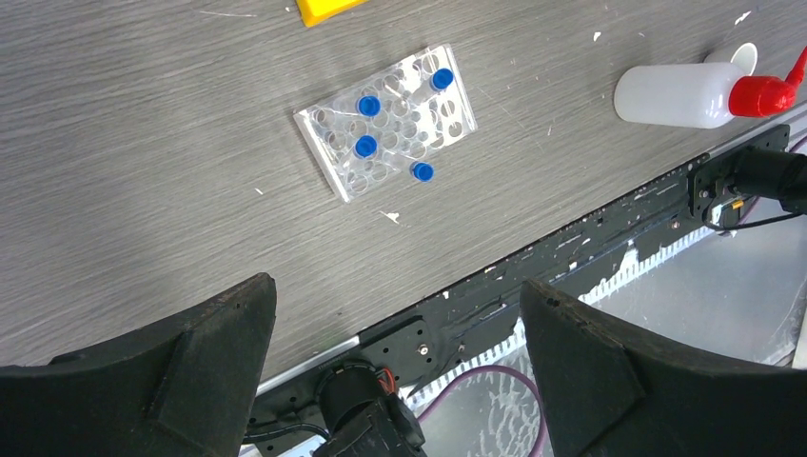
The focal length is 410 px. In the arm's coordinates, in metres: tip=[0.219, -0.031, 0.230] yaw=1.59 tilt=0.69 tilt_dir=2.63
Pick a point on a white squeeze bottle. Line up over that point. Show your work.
White squeeze bottle: at (696, 94)
Spot straight below the gripper: (299, 182)
Gap right in the image ≈ 0.347 m
Gap up in the image ≈ 0.072 m
Image right, in the arm's axes = (cos(yaw), sin(yaw)) = (cos(1.59), sin(1.59)) = (-0.019, 1.000)
Image up, in the arm's axes = (-sin(yaw), cos(yaw)) = (-1.000, -0.019)
Move = gap right · image right + gap up · image up = 0.347 · (-0.019, 1.000) + 0.072 · (-1.000, -0.019) = (-0.079, 0.346) m
Goal = tip + move = (0.219, -0.031) + (-0.079, 0.346) = (0.140, 0.315) m
Distance to move = √((-0.079)² + 0.346²) = 0.355 m
Lined up before the move (within 0.02 m)? 0.355 ≥ 0.02, so no
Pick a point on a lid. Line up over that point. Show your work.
Lid: at (763, 94)
Spot straight below the gripper: (299, 182)
Gap right in the image ≈ 0.360 m
Gap up in the image ≈ 0.071 m
Image right, in the arm's axes = (cos(yaw), sin(yaw)) = (cos(1.59), sin(1.59)) = (-0.019, 1.000)
Image up, in the arm's axes = (-sin(yaw), cos(yaw)) = (-1.000, -0.019)
Move = gap right · image right + gap up · image up = 0.360 · (-0.019, 1.000) + 0.071 · (-1.000, -0.019) = (-0.078, 0.359) m
Goal = tip + move = (0.219, -0.031) + (-0.078, 0.359) = (0.141, 0.328) m
Distance to move = √((-0.078)² + 0.359²) = 0.367 m
Lined up before the move (within 0.02 m)? 0.367 ≥ 0.02, so no
